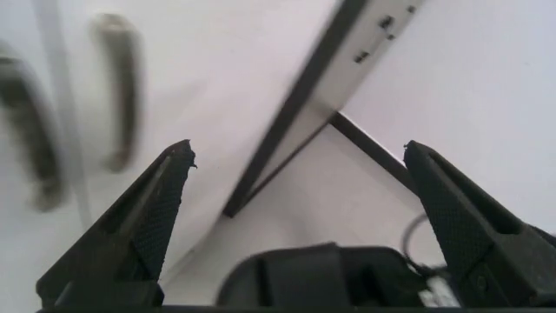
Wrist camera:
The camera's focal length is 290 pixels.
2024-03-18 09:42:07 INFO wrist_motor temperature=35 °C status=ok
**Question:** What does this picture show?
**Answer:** A tilted, blurry close view of white cabinet doors with metal handles beside a pale wall, with black gripper fingers at the bottom of the frame.

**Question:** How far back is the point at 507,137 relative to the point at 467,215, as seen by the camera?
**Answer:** 0.783 m

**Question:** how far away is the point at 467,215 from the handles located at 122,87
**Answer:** 0.148 m

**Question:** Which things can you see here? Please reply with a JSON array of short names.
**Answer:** ["white cabinet doors", "metal handles", "dark edge strip", "pale wall", "black gripper fingers", "dark cable"]

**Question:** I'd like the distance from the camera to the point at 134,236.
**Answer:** 0.077 m

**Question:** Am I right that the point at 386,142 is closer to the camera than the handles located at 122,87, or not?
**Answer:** no

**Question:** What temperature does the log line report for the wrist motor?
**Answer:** The log line reports a wrist motor temperature of 35 °C.

